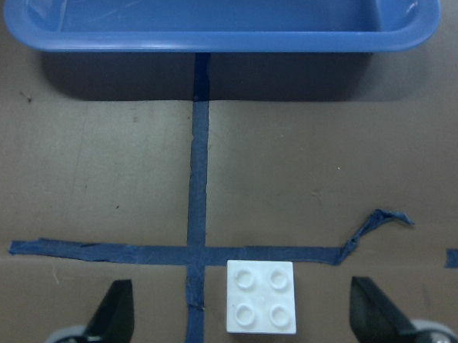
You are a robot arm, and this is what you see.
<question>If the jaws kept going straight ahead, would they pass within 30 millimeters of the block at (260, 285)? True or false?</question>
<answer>True</answer>
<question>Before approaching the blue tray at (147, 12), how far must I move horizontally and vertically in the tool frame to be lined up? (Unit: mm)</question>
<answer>It's 59 millimeters to the left and 153 millimeters up in the gripper's frame.</answer>
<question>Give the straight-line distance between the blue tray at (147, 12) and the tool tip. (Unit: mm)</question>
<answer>The blue tray at (147, 12) is 196 millimeters away.</answer>
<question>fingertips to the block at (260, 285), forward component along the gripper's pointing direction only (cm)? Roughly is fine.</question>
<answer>Close to 1 centimeter.</answer>
